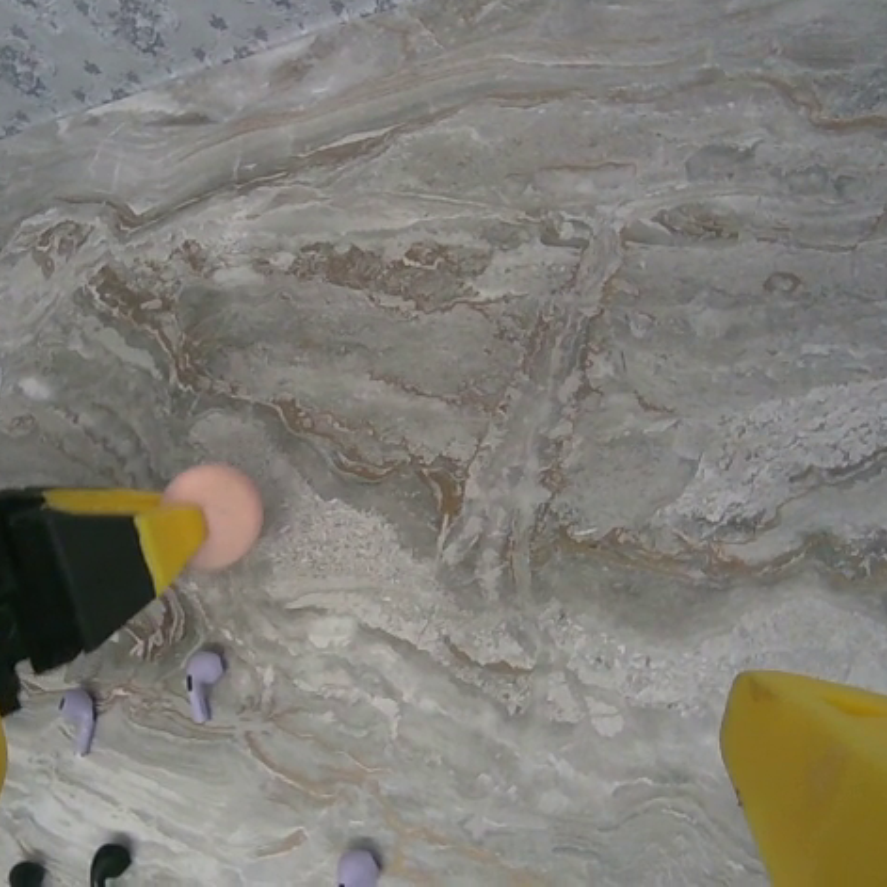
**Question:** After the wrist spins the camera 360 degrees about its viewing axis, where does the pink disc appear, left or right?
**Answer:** Left

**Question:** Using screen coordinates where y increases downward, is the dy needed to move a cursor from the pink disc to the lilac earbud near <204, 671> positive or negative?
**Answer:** Positive

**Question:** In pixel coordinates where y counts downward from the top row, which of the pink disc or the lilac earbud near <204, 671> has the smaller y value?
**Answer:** The pink disc

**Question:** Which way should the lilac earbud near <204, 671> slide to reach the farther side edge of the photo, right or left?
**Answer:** Right

